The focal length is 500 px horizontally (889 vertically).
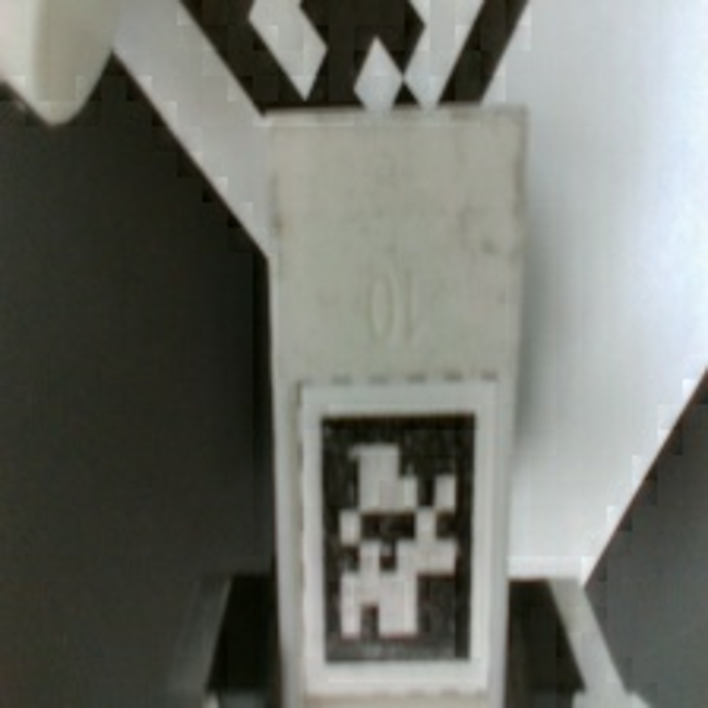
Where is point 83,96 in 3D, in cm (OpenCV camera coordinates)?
(-4.3, -2.2, 7.8)

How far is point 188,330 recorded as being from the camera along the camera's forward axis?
95 mm

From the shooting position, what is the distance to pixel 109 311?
95mm

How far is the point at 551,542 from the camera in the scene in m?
0.100

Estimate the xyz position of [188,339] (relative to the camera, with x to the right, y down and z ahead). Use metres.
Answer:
(-0.033, -0.001, 0.096)

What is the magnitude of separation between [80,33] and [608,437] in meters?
0.099

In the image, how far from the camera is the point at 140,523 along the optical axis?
0.101 metres

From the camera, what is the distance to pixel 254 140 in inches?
3.58

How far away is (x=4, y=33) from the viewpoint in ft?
0.213

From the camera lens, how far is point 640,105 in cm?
9.0

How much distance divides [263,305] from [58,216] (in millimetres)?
39

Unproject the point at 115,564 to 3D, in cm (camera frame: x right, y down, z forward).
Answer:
(-5.0, 2.5, 10.2)

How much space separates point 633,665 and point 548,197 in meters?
0.058

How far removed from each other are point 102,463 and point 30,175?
33 mm

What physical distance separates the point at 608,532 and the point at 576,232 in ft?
0.114

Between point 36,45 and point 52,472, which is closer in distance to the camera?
point 36,45

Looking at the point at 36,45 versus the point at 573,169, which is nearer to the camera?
the point at 36,45

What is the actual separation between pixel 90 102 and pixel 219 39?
0.024 m

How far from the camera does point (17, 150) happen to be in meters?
0.091

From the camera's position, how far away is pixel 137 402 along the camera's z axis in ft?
0.319
